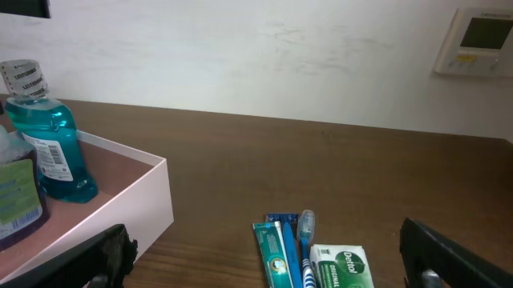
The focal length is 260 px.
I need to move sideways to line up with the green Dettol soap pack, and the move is 3 in right.
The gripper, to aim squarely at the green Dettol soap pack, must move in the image down.
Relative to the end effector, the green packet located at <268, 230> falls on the right.
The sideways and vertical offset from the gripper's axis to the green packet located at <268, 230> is 1 in right and 6 in down.
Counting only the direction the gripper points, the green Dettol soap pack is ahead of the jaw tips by 4 in.
